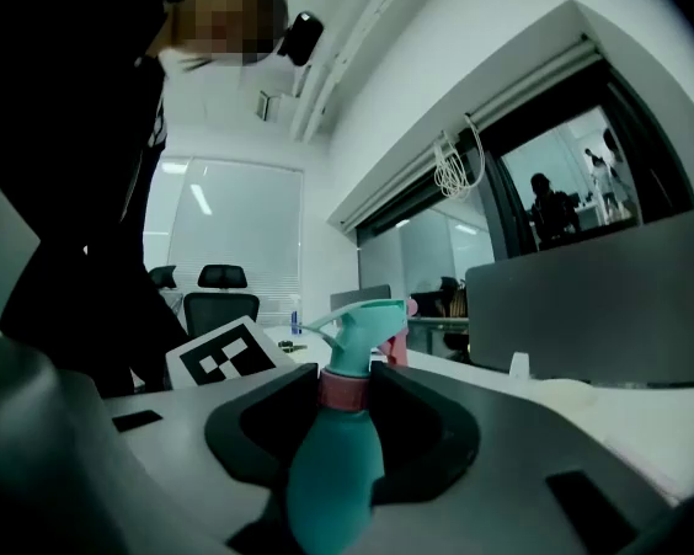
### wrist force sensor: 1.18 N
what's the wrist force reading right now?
The wrist force sensor reads 1.18 N.

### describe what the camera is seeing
A gripper holds a teal object by its neck above a white table in an office, with a person in dark clothes on the left and windows on the right.

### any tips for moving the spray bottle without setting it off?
Grip the neck, avoid the trigger.

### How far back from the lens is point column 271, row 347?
Depth: 131 millimeters.

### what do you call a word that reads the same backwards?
A palindrome

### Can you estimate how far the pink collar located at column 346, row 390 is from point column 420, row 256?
Looks like 1353 millimeters.

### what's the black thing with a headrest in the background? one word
Chair

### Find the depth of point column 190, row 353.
Roughly 87 millimeters from the viewpoint.

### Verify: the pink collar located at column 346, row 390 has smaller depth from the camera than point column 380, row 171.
yep

